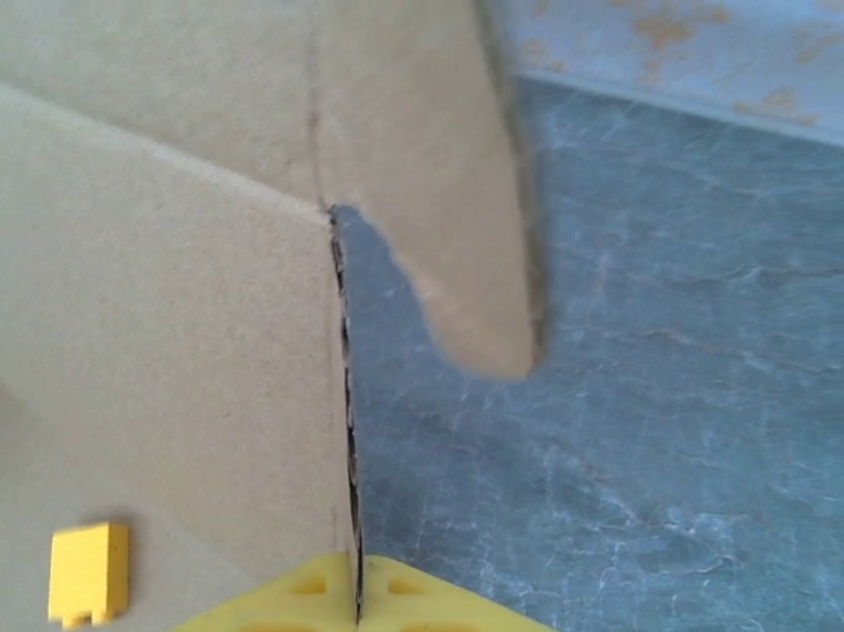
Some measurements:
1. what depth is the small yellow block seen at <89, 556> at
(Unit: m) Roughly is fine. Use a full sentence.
Relative to the camera, the small yellow block seen at <89, 556> sits at a depth of 0.27 m.
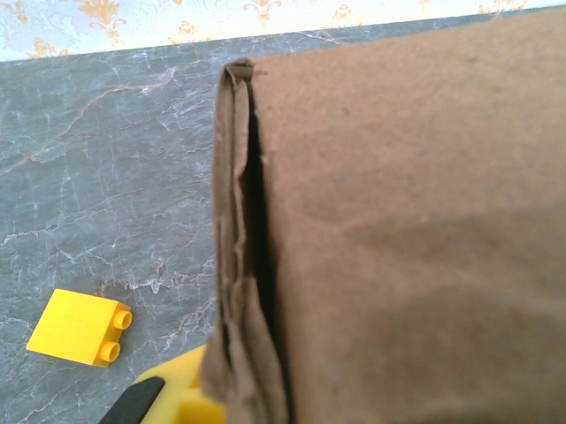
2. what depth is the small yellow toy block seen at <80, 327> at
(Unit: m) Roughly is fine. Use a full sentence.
Relative to the camera, the small yellow toy block seen at <80, 327> sits at a depth of 0.17 m.
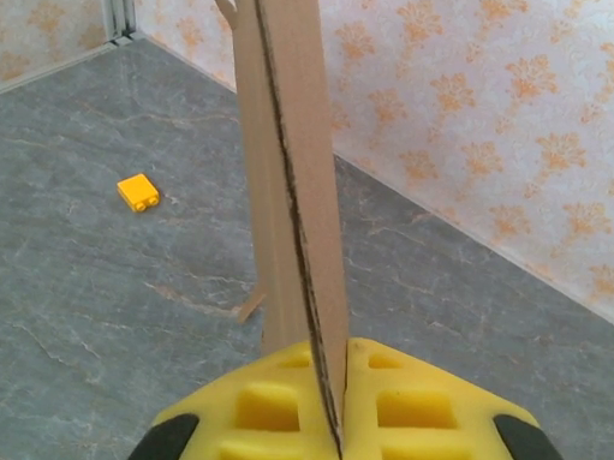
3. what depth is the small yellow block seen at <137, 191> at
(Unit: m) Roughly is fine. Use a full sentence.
Relative to the camera, the small yellow block seen at <137, 191> sits at a depth of 0.55 m.
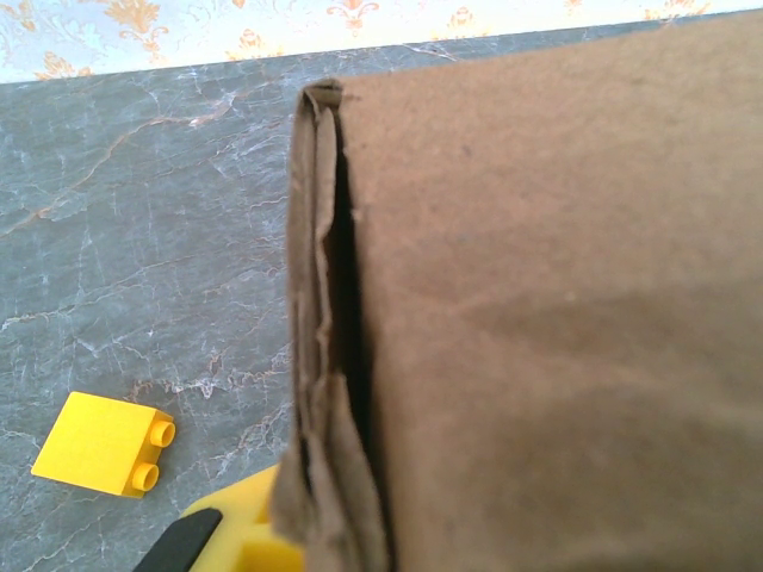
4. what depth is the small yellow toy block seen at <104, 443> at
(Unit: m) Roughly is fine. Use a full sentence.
Relative to the camera, the small yellow toy block seen at <104, 443> sits at a depth of 0.17 m.
